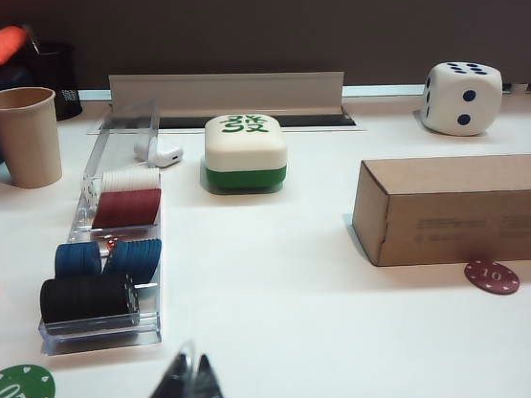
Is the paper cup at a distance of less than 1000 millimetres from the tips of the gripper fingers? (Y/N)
Y
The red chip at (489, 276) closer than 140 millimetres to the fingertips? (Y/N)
N
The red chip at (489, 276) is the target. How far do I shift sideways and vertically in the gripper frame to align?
207 millimetres right, 139 millimetres down
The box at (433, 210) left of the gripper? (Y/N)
N
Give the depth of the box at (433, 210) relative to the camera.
333 millimetres
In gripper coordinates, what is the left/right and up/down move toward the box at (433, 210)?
161 millimetres right, 91 millimetres down
